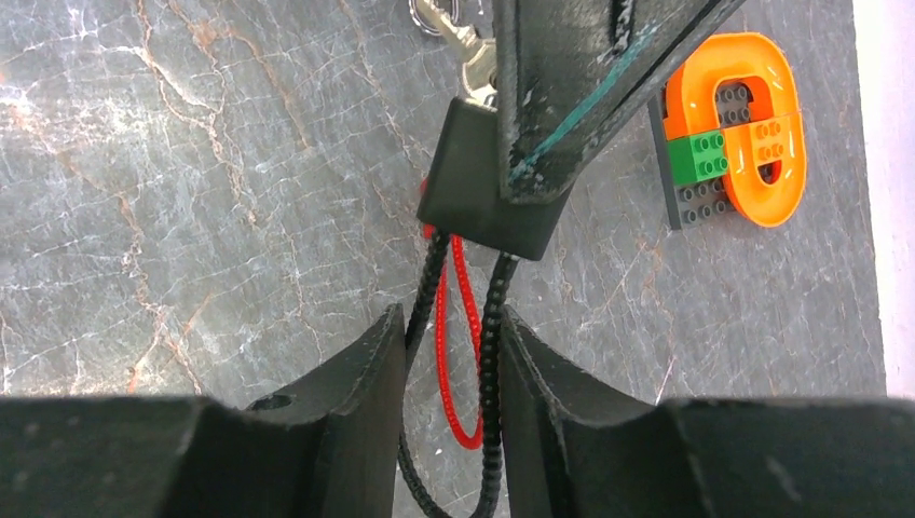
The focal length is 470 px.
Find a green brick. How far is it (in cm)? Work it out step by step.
Position in the image: (697, 150)
Opposite edges: (672, 164), (724, 152)
Size in pixels = sqrt((724 - 672)^2 + (164 - 152)^2) = 53 px
Real size: about 3.7 cm
Distance = focal length * real size / size in pixels = 470 * 3.7 / 53 = 32.8 cm
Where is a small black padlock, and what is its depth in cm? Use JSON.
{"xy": [465, 207], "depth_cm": 10.9}
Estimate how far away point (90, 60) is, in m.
0.198
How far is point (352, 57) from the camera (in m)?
0.244
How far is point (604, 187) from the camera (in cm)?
31.5
